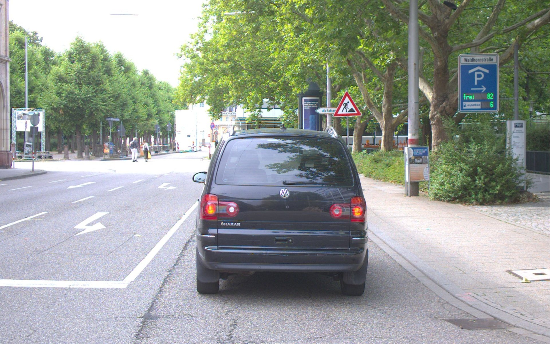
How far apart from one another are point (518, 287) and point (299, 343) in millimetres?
3809

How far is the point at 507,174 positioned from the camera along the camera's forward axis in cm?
2270

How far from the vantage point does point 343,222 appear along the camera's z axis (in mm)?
9153

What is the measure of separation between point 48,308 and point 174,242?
19.7 ft

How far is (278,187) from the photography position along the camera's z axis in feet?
29.9

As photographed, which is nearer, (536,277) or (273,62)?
(536,277)

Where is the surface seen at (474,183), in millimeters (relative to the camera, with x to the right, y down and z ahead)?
(4614, 349, 22514)

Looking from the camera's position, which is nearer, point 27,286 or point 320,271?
point 320,271

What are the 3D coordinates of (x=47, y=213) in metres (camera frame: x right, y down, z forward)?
(-4.70, 0.93, 20.48)

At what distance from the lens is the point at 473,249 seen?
47.6ft

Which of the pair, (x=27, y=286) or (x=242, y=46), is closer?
(x=27, y=286)

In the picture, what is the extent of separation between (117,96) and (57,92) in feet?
16.0

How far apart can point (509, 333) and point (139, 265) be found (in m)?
5.47

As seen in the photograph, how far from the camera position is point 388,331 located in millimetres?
8621

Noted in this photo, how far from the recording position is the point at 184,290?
10.8 m

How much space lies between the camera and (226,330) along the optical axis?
8.59 m

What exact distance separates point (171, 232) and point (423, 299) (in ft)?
24.3

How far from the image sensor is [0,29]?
50.8 m

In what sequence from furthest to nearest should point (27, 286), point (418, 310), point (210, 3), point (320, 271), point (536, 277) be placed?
1. point (210, 3)
2. point (536, 277)
3. point (27, 286)
4. point (418, 310)
5. point (320, 271)

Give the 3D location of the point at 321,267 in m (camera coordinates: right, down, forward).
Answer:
(0.45, 0.91, 9.07)

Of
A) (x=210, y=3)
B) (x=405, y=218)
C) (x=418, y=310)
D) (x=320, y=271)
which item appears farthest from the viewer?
(x=210, y=3)

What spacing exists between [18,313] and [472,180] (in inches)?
596

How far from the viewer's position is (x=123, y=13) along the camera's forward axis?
53439 millimetres
